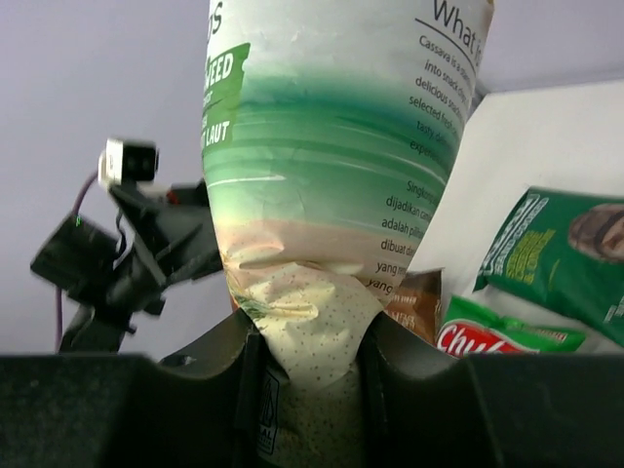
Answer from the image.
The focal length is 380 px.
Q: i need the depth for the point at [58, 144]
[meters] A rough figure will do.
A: 0.65
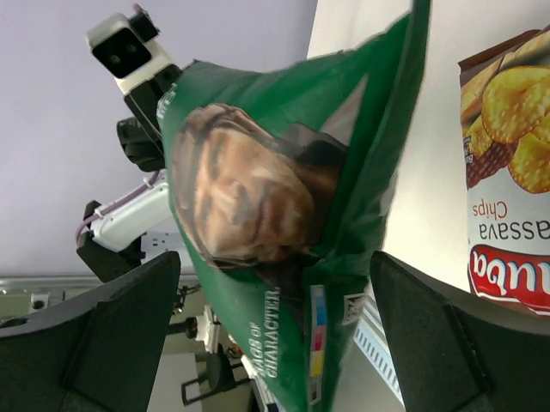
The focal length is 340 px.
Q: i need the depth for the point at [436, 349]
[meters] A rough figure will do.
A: 0.09
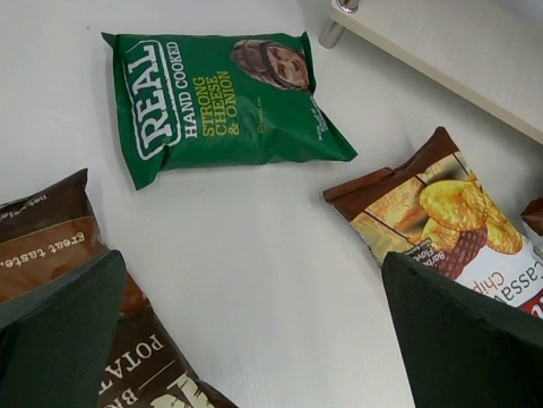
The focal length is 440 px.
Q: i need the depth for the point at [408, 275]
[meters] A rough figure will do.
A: 0.13
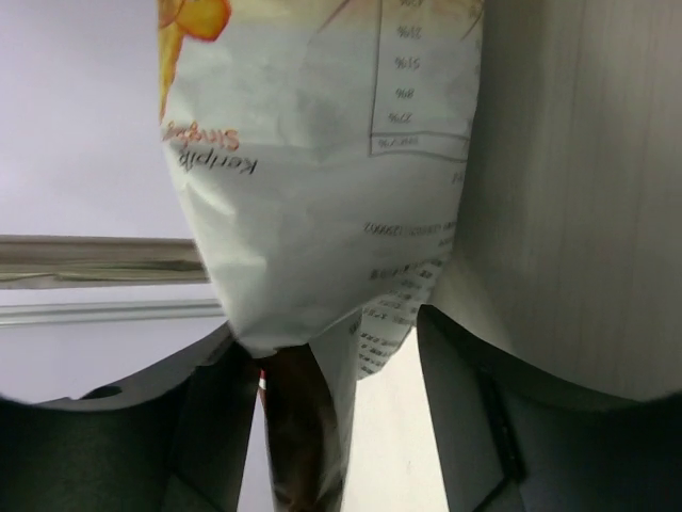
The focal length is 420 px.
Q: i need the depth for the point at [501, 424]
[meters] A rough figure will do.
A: 0.07
